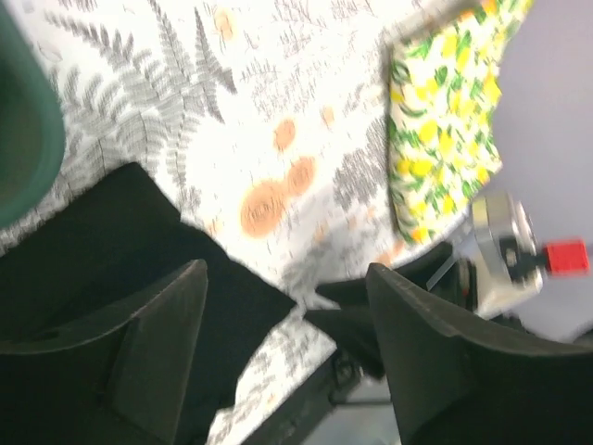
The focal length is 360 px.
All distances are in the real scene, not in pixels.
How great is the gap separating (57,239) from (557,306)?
0.75 m

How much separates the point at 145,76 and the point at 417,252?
0.42m

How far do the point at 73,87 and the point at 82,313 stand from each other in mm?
115

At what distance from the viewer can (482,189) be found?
590 millimetres

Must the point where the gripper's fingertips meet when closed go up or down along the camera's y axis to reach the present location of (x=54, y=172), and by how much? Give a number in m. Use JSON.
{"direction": "up", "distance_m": 0.032}

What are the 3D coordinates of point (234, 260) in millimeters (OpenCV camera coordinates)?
(-40, 25, 266)

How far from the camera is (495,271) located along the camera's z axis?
218 millimetres

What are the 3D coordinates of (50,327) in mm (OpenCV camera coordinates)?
(-123, 53, 186)

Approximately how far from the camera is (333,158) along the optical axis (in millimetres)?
301

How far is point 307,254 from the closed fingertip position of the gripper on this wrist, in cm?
17.7

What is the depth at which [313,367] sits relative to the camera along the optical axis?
1.360 feet

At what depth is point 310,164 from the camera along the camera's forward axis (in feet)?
0.94

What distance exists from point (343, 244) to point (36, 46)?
0.28m

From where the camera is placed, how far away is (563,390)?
47mm

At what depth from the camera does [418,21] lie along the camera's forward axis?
31.1 centimetres

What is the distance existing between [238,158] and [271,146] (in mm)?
28

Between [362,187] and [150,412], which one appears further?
[362,187]

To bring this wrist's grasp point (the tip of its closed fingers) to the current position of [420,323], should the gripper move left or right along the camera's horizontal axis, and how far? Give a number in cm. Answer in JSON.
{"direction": "right", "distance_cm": 3.4}

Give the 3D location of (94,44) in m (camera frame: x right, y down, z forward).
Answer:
(-0.087, -0.081, 0.160)

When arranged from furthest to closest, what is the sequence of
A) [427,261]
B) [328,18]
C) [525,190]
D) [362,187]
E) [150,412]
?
[525,190] → [362,187] → [427,261] → [328,18] → [150,412]

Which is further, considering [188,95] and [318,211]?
[318,211]

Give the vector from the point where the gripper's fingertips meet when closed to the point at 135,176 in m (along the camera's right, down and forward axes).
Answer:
(-0.074, -0.042, 0.029)

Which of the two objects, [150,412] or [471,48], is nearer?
[150,412]

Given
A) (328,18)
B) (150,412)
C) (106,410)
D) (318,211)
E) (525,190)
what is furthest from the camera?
(525,190)

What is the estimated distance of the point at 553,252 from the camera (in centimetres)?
19.7

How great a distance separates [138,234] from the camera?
193 mm

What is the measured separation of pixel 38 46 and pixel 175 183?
88 millimetres
